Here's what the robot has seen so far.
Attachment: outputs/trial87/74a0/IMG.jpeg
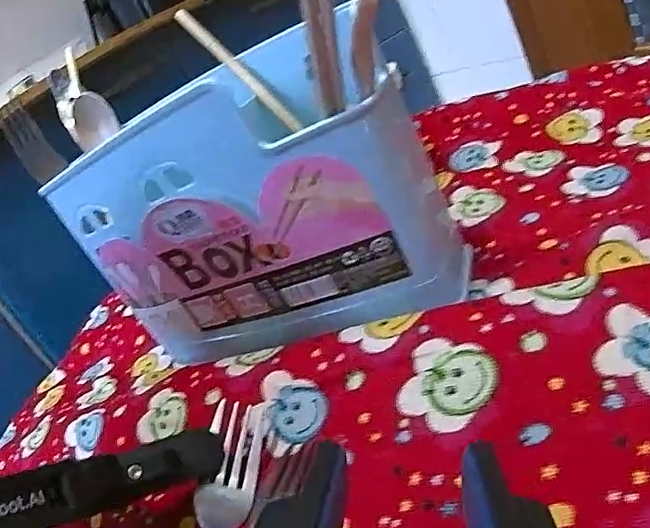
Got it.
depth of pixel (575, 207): 25.6 cm
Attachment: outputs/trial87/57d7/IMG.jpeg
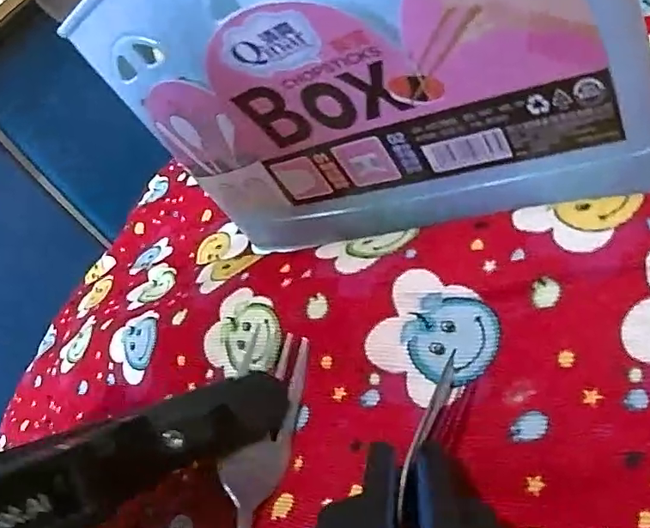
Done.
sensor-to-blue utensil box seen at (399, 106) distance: 15.0 cm
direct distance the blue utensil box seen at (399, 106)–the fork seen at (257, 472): 11.6 cm
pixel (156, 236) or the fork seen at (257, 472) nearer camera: The fork seen at (257, 472)
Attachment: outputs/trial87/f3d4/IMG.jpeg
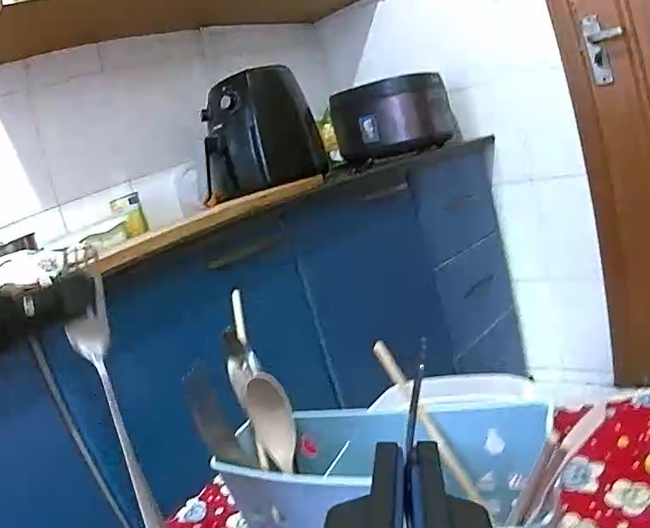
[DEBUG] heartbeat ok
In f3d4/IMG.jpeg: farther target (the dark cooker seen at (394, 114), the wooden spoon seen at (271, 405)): The dark cooker
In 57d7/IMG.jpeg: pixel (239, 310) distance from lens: 19.5 cm
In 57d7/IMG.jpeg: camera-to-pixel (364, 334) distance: 15.8 cm
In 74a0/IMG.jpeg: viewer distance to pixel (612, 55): 112.9 cm
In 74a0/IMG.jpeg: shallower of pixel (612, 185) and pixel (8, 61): Pixel (612, 185)
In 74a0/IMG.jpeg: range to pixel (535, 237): 25.4 cm
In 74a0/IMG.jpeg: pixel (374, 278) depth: 23.5 cm
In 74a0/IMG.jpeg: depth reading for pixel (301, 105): 25.5 cm
